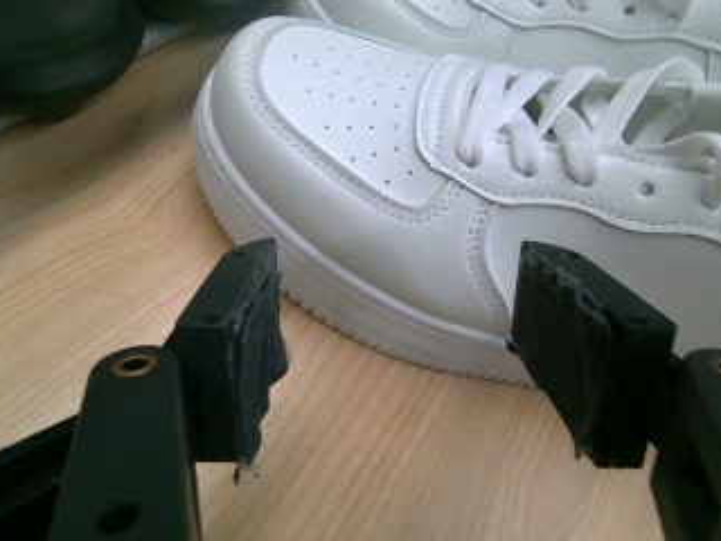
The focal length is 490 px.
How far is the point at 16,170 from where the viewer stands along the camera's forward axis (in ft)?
0.563

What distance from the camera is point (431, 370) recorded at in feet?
0.601

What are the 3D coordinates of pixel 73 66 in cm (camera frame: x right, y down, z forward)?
(-9.6, -6.8, 16.0)

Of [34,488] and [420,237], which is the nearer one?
[34,488]

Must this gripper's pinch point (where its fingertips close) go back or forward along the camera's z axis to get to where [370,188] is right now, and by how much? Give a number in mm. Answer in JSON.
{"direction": "forward", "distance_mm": 32}

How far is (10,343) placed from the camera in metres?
0.144

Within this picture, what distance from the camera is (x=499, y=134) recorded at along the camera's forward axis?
14.6cm

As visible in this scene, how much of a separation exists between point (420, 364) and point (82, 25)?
0.167 metres

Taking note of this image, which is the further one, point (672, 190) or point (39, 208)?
point (39, 208)

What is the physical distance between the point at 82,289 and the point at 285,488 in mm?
92

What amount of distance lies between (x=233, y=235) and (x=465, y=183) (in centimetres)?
8.0

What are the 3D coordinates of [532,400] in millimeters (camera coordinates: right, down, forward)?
(67, 50, 191)

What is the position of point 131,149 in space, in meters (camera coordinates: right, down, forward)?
(-0.090, -0.048, 0.190)

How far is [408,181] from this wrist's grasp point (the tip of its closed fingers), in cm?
4.5

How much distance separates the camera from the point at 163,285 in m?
0.167

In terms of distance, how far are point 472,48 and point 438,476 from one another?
164 mm

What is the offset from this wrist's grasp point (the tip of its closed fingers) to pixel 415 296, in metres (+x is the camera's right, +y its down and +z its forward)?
(0.010, 0.006, 0.043)

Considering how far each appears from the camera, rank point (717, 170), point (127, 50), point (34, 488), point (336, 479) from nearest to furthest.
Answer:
point (34, 488) → point (717, 170) → point (336, 479) → point (127, 50)

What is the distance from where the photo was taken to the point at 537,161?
0.141m

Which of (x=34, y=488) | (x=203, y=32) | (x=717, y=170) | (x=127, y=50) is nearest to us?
(x=34, y=488)

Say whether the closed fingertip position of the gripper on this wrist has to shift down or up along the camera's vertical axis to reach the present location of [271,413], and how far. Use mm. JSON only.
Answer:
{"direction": "down", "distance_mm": 44}

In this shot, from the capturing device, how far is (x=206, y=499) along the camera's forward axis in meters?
0.140

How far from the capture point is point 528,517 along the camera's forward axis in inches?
6.59

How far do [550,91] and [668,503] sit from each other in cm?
12.7

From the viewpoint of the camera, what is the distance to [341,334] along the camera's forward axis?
0.179m

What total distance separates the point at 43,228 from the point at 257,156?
8.2 centimetres

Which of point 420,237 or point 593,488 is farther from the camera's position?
point 593,488
